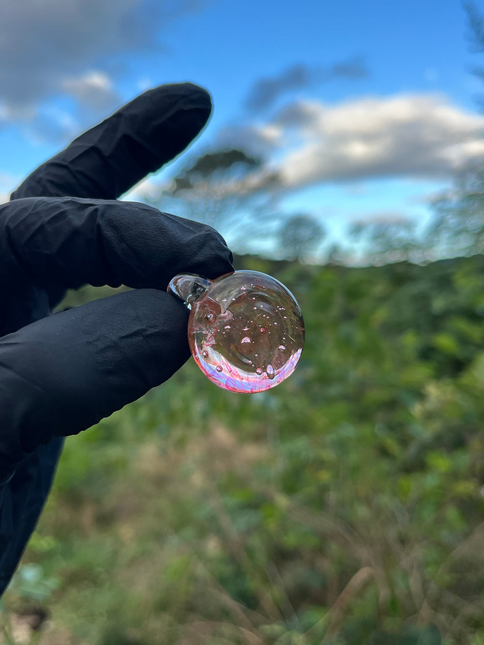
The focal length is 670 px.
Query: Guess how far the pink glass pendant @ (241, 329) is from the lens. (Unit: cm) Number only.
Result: 12.1
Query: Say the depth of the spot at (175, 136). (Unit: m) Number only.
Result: 0.153
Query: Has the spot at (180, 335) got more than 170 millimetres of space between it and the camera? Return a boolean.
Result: False
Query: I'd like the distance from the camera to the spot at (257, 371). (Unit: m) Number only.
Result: 0.122
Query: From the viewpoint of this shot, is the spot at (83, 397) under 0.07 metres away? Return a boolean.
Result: False
